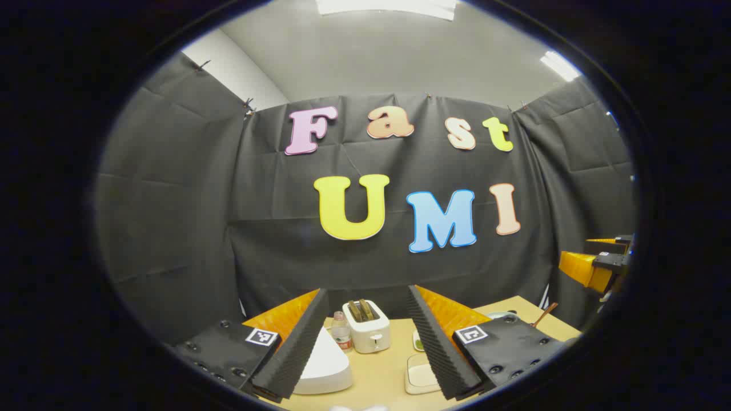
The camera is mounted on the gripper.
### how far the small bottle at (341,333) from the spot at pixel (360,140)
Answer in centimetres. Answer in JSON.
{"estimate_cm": 99.9}

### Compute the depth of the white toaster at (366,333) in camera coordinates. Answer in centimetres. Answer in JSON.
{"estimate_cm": 45.8}

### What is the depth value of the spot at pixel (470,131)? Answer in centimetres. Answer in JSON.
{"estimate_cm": 89.0}

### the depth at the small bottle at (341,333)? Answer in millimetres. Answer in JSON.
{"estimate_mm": 484}

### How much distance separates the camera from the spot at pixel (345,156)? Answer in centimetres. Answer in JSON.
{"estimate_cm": 89.8}

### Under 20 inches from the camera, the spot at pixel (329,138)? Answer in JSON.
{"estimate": false}

